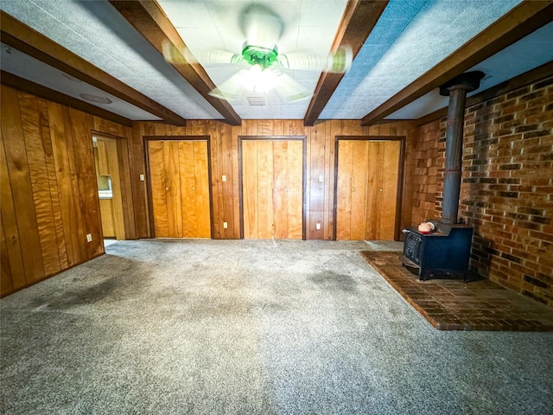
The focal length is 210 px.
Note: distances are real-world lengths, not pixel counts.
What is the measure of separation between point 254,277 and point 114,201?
352 centimetres

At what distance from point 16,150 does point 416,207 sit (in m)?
5.86

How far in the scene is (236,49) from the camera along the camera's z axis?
1.78m

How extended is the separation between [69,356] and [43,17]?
2348 mm

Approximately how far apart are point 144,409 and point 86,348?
0.78 metres

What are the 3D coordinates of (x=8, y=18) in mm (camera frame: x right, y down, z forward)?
(-1846, -1299, 1436)

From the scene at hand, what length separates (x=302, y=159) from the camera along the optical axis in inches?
161

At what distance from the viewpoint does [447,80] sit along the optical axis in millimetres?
2180

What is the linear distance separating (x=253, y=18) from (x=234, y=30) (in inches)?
7.9

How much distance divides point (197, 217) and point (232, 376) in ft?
11.3

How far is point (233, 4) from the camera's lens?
1.32m

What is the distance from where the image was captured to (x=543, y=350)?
4.82 ft

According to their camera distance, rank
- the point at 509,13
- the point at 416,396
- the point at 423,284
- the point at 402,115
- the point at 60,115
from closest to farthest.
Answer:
1. the point at 416,396
2. the point at 509,13
3. the point at 423,284
4. the point at 60,115
5. the point at 402,115

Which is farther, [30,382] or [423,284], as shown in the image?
[423,284]

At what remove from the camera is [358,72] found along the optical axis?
216 centimetres

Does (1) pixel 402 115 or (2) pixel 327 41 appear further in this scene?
(1) pixel 402 115

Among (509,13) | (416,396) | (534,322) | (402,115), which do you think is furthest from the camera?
(402,115)

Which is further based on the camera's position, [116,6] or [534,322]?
[534,322]

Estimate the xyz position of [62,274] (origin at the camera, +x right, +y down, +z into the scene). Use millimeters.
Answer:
(-2789, 873, 2721)

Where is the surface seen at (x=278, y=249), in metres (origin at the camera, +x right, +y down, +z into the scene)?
(0.04, 0.74, 3.67)

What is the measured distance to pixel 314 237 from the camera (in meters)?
4.25

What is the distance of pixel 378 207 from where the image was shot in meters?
4.14

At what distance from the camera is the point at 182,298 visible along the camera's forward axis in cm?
214
